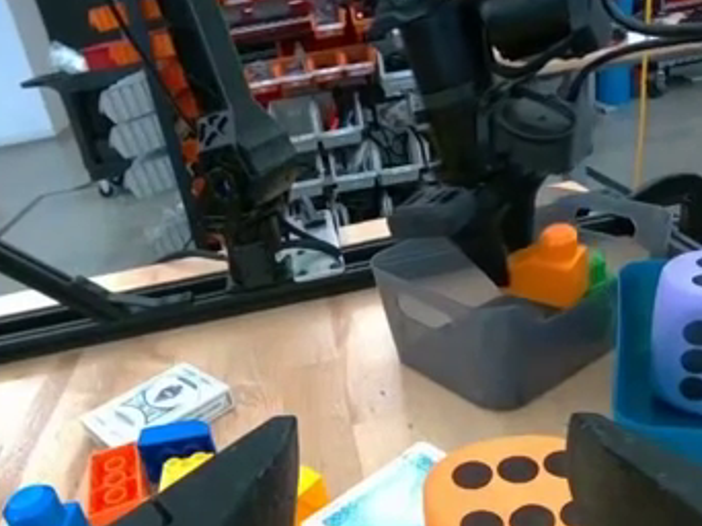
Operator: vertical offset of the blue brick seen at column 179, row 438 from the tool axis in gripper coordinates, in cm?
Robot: The gripper should go 15.7 cm down.
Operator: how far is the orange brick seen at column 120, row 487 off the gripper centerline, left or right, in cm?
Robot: I'd say 16.0 cm left.
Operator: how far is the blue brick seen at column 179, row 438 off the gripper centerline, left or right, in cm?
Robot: I'd say 12.9 cm left.
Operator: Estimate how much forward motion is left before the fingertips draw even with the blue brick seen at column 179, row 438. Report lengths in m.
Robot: 0.271 m along the approach axis.
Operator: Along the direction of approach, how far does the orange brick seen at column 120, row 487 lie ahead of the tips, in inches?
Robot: 9.6 in.
